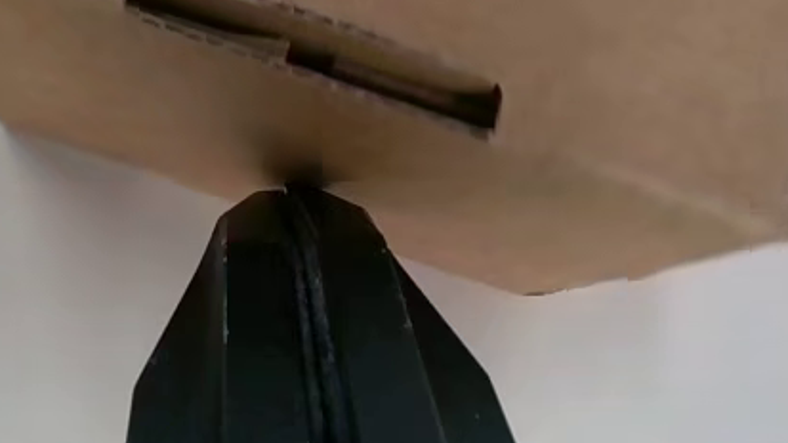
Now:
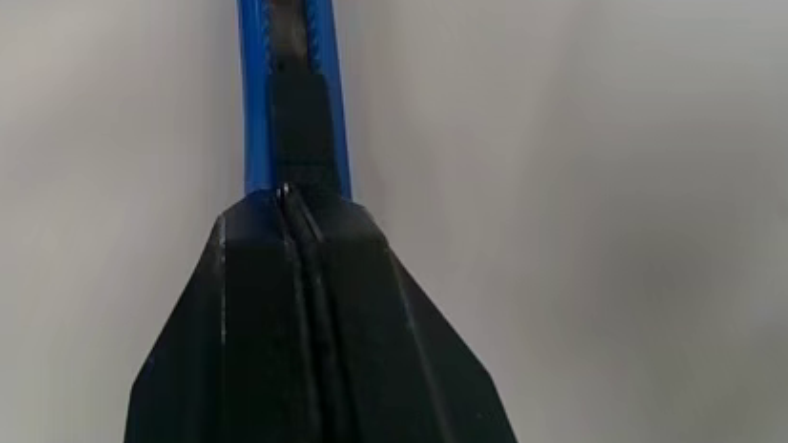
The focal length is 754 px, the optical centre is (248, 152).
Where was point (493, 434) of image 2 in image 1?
on the gripper
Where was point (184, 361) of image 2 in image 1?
on the gripper
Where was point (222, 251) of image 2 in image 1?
on the gripper
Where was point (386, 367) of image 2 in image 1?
on the gripper
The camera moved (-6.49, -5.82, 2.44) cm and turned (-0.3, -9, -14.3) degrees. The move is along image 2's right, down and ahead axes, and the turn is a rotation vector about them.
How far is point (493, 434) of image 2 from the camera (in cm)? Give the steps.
Same point in image 1: it moves with the camera, so can't triangulate
Depth by eye ≈ 6.0 cm
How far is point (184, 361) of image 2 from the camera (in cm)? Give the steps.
Same point in image 1: it moves with the camera, so can't triangulate
Depth by eye ≈ 6.3 cm
